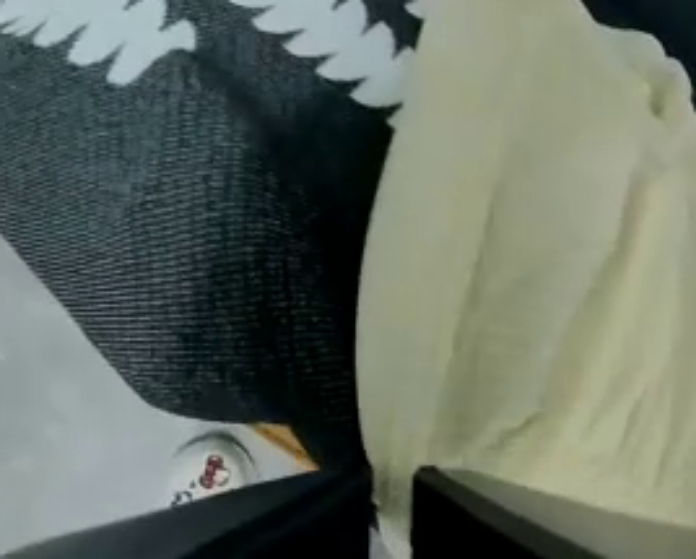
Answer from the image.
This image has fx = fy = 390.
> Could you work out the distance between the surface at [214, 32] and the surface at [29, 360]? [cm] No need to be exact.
46
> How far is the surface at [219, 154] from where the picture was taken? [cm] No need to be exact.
12
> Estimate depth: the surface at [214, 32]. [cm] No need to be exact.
13
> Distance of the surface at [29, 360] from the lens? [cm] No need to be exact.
40
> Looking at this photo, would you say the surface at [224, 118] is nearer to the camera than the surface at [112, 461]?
yep
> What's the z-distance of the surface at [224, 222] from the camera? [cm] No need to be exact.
12
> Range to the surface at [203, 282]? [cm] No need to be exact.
12
